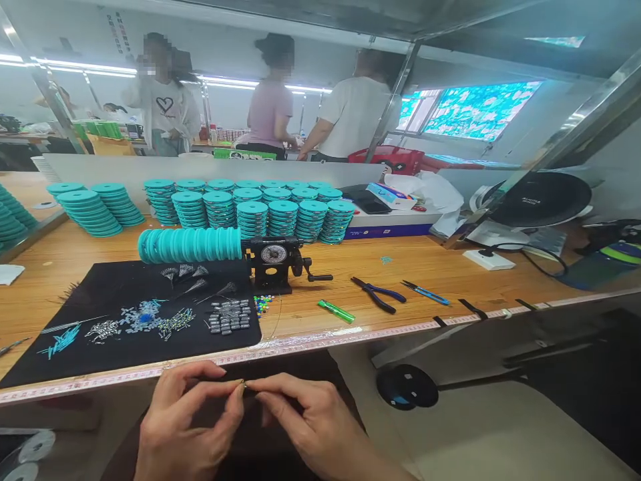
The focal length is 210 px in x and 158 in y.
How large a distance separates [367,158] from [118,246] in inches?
45.16

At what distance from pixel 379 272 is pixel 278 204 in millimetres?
359

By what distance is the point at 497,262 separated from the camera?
0.75 m

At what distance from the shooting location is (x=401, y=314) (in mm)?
490

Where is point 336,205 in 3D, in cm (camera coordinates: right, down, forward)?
(4.3, -13.1, 61.3)

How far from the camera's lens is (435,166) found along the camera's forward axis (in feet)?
4.51

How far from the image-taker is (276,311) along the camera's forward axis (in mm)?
416

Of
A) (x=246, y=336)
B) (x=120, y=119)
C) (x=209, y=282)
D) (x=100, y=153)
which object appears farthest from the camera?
(x=120, y=119)

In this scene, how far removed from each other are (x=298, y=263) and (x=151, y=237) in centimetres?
27.1

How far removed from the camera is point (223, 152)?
1.04 m

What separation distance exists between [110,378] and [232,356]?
0.570 ft

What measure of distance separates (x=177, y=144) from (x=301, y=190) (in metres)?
1.62

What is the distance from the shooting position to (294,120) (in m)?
2.84

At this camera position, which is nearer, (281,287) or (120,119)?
(281,287)

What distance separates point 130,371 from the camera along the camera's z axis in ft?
0.88

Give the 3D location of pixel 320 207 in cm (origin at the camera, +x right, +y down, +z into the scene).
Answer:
(-0.3, -12.3, 59.1)

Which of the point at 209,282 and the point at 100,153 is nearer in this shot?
the point at 209,282

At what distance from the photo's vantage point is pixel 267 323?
0.39 metres

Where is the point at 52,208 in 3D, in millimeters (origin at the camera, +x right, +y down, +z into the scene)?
(-904, -145, 547)

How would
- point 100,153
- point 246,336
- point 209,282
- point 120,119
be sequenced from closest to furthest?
point 246,336 → point 209,282 → point 100,153 → point 120,119

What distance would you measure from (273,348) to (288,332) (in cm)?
4.4

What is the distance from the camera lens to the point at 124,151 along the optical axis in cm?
65.6
